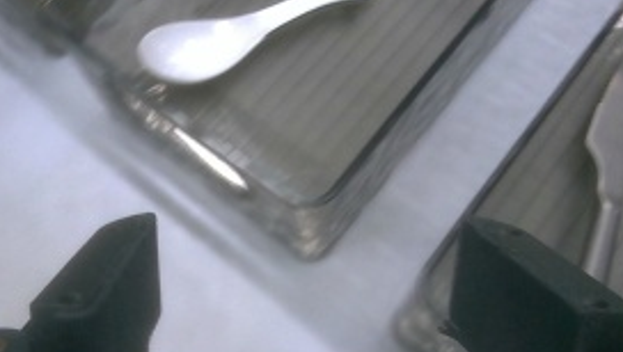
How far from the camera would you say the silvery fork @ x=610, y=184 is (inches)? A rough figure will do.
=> 10 in.
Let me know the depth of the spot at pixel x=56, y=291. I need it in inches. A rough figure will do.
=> 3 in.
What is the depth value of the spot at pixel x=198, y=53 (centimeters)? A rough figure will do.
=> 27 cm.
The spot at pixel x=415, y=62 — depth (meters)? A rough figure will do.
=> 0.28 m.
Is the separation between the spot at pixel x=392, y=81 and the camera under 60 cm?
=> Yes.
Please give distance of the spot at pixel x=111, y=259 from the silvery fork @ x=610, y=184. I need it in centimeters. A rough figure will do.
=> 24 cm.
